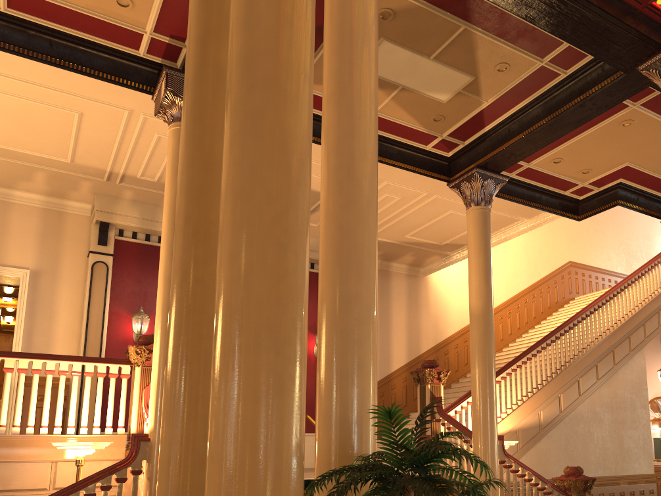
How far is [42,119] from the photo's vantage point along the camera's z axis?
8.43 meters

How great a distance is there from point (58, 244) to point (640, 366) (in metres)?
11.6

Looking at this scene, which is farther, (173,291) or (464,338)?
(464,338)

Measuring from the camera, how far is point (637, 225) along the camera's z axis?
19.1m

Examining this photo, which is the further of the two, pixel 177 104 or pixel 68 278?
pixel 68 278

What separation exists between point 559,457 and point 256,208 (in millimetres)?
9530

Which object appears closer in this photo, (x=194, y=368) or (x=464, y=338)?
(x=194, y=368)

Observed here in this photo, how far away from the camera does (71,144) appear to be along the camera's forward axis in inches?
354

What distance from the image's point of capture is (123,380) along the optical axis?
678 centimetres

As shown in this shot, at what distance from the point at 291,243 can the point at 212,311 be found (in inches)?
32.7

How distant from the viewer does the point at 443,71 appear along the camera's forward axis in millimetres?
6990

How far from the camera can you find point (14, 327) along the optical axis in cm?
1390

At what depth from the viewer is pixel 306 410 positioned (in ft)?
37.6

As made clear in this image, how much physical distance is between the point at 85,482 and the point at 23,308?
18.6 feet

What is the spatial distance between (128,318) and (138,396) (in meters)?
4.04

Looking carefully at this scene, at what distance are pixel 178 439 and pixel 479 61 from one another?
5658mm

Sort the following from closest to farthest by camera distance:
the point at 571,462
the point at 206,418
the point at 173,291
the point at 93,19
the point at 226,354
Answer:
1. the point at 226,354
2. the point at 206,418
3. the point at 173,291
4. the point at 93,19
5. the point at 571,462

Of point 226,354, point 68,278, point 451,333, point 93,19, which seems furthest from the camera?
point 451,333

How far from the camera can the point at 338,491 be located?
82.1 inches

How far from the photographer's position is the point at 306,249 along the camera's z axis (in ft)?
7.35

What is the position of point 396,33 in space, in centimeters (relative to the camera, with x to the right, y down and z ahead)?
(68, -221, 645)

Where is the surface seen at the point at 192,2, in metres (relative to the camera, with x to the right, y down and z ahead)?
(-0.75, -1.30, 3.43)

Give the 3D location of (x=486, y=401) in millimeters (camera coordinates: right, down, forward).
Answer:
(2166, 2074, 7483)
